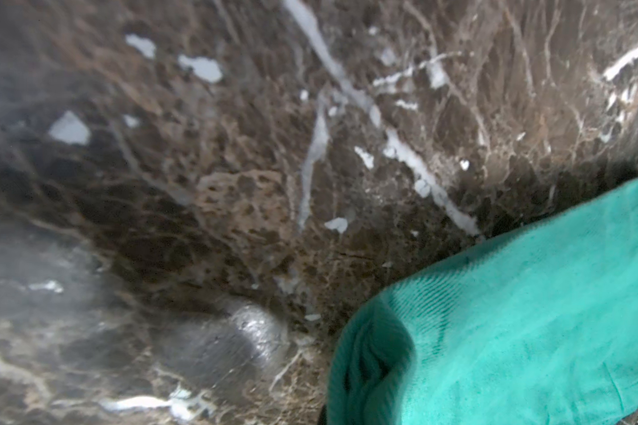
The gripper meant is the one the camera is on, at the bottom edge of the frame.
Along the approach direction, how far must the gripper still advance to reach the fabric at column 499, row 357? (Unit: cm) The fingertips would come level with the fabric at column 499, row 357 after a forward move of 6.1 cm.
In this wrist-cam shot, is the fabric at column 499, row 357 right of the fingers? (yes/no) Yes
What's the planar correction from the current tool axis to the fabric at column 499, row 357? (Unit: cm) In the gripper's frame, pointing the fingers straight at the fabric at column 499, row 357 calls for a shift of 7.6 cm to the right and 3.7 cm down.
